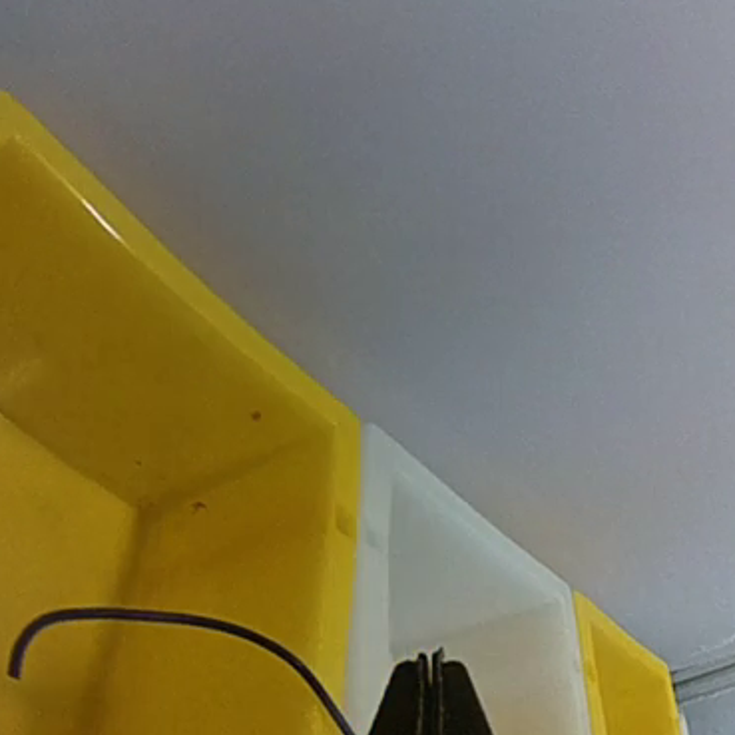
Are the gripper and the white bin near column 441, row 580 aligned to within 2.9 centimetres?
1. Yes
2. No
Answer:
2
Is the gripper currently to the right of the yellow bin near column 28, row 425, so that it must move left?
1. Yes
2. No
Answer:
1
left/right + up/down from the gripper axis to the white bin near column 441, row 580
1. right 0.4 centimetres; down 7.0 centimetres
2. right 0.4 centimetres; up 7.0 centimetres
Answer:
1
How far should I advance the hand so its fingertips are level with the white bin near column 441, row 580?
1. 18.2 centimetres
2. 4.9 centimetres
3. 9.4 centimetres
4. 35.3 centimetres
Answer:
3
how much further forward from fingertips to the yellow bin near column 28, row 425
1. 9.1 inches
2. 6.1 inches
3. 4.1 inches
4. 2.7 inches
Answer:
4
